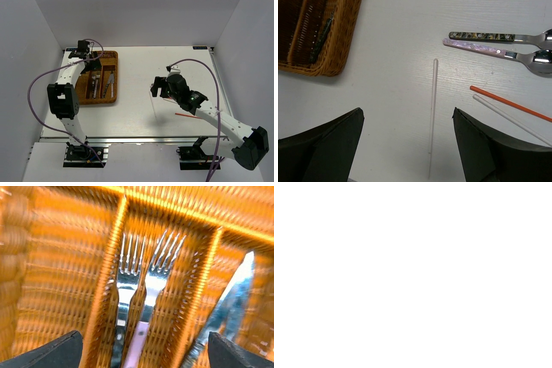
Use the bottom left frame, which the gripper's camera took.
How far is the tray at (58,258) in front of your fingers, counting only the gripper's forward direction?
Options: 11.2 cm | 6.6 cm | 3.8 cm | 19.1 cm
11.2 cm

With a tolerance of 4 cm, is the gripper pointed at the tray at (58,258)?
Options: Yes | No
No

